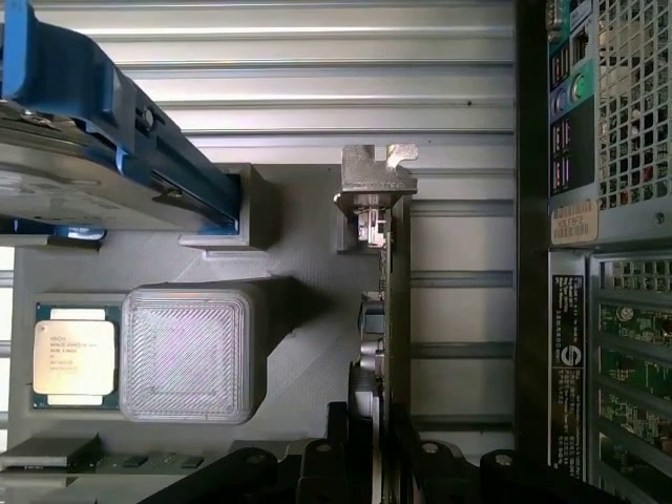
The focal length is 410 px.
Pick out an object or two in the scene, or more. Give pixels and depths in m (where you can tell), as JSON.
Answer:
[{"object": "grey holder", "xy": [305, 315], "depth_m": 0.224}, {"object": "processor chip", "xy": [74, 362], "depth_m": 0.210}, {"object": "gpu", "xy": [397, 305]}]

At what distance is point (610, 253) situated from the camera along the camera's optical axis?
0.190m

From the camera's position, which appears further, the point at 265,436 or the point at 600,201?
the point at 265,436

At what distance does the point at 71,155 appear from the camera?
93 millimetres

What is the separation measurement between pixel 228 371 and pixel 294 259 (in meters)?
0.144

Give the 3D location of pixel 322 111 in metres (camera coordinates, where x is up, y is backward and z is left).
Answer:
(0.083, -0.236, 0.007)

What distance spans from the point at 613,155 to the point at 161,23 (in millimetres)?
246

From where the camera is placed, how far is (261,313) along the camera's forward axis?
92 millimetres

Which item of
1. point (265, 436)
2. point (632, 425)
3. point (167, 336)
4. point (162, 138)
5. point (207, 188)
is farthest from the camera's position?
point (265, 436)

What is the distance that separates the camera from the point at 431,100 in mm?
234

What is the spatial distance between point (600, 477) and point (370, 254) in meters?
0.157

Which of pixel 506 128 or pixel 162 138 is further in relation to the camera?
pixel 506 128

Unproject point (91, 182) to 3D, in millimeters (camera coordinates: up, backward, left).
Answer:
(21, -116, 69)

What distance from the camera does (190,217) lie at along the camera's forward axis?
177 mm

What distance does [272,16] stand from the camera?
23.8 cm

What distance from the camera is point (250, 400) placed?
8.5cm

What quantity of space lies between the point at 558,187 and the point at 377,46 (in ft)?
0.415

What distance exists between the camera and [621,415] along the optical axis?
190 millimetres
